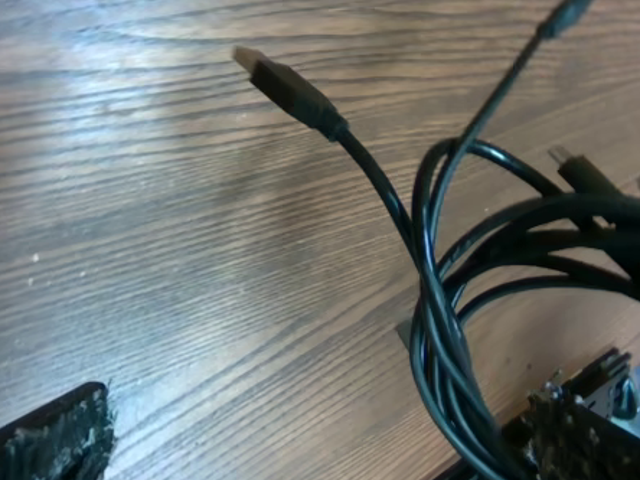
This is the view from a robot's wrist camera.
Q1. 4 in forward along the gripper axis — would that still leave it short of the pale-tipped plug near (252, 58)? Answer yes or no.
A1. Yes.

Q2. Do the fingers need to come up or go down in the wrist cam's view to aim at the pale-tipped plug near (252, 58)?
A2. Up.

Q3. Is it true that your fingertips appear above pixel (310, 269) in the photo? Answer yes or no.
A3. No.

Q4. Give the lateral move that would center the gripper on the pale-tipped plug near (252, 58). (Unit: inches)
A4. Left by 1.4 in.

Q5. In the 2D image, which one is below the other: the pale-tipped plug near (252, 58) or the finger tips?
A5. The finger tips.

